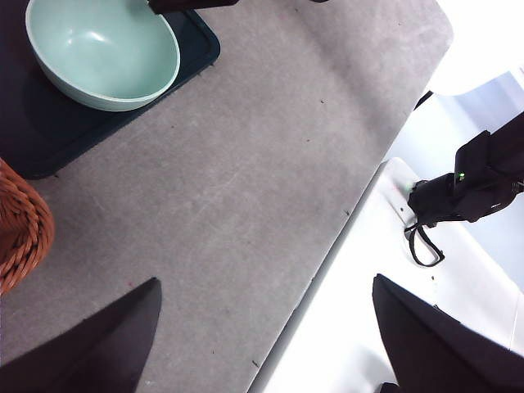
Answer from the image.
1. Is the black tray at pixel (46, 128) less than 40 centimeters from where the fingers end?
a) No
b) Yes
b
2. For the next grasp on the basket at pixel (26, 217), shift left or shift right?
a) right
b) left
b
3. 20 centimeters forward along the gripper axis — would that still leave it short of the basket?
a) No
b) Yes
a
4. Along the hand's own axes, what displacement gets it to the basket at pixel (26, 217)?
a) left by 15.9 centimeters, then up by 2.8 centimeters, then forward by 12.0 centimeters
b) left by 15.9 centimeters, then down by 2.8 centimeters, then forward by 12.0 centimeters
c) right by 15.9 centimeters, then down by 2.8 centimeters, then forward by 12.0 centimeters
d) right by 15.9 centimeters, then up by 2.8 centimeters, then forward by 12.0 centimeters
b
